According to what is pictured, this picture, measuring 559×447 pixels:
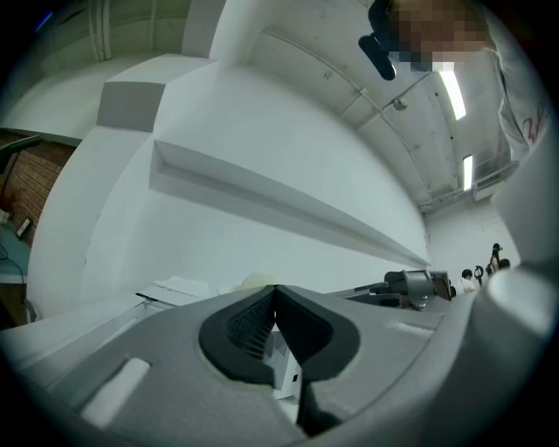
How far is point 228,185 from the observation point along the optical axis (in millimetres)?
628

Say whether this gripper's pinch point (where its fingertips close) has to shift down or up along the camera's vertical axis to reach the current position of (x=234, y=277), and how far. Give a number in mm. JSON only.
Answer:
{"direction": "down", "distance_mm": 182}

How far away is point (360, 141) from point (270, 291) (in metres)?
2.033

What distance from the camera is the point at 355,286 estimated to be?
0.818 meters

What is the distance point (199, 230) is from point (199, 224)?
27mm

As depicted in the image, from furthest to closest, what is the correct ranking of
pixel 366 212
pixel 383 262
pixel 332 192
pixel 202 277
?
pixel 383 262 > pixel 366 212 > pixel 332 192 > pixel 202 277

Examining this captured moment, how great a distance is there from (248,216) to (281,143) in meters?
0.438

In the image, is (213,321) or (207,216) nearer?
(213,321)

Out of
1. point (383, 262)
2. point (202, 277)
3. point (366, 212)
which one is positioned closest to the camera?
point (202, 277)

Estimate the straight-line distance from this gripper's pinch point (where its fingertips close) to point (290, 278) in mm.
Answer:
573

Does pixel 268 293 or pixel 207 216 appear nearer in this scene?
pixel 268 293

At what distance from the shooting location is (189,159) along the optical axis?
0.482 metres

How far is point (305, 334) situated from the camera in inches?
2.67

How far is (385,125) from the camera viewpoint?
4.394 ft

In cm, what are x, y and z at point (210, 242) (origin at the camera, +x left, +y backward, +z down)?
(28.0, -52.1, 8.7)

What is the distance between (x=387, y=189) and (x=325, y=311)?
6.291 feet

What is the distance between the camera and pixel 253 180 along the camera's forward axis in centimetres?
58.5

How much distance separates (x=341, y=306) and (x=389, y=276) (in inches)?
4.51

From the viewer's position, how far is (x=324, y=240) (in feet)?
2.624

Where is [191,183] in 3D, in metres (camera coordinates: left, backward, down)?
(0.404, -0.549, -0.181)

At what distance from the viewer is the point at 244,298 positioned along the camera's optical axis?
3.26 inches

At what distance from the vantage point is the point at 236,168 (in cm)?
52.1

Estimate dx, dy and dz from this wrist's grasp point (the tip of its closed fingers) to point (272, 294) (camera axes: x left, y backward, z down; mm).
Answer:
(11, 11, 6)

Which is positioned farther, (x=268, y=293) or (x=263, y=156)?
(x=263, y=156)

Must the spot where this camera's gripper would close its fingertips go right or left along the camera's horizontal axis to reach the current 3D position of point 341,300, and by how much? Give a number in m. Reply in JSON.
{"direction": "right", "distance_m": 0.036}

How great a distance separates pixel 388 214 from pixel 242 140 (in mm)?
1434

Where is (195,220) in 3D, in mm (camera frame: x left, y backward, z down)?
(352, -516, -6)
